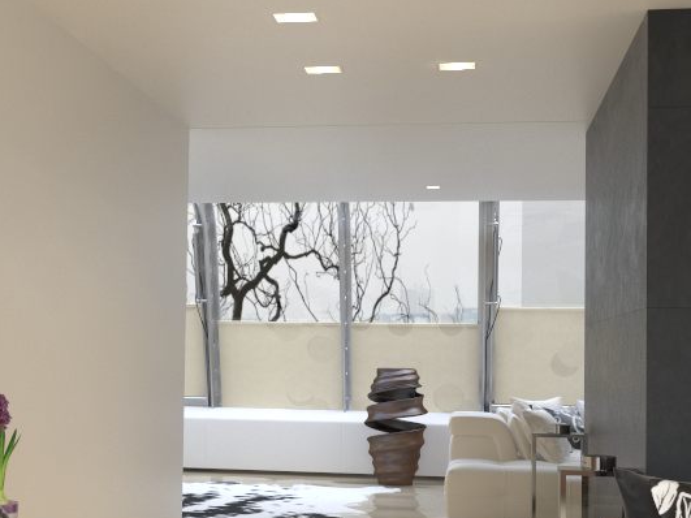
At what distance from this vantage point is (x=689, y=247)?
5.11 metres

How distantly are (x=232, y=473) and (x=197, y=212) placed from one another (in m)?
2.97

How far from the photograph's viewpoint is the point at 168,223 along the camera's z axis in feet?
24.2

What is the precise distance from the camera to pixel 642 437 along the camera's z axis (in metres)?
5.18

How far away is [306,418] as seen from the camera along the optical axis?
42.2 ft

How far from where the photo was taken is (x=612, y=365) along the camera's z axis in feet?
20.8

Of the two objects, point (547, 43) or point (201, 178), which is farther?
point (201, 178)

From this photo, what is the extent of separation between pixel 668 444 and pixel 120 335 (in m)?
2.96

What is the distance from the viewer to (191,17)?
531cm

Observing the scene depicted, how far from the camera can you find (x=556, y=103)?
23.3ft

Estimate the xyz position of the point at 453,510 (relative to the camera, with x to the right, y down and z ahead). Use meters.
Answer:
(0.86, 2.01, 9.22)

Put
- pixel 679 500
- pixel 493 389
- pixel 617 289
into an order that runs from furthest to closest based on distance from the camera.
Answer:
pixel 493 389
pixel 617 289
pixel 679 500

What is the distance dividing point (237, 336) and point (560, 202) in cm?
390

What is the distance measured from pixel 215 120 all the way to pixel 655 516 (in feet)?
13.8

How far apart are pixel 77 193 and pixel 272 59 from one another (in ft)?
4.11

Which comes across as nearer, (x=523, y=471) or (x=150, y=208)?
(x=150, y=208)

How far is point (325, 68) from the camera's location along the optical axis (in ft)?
20.5

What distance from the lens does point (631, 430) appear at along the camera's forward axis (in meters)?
5.52

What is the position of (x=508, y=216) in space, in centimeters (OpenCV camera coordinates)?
(175, -45, 1267)

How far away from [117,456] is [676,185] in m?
3.25

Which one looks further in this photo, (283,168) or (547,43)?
(283,168)

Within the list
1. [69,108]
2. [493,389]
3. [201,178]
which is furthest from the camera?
[493,389]

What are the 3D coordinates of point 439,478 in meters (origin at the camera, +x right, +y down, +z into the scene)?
(1.05, 2.46, 12.95)
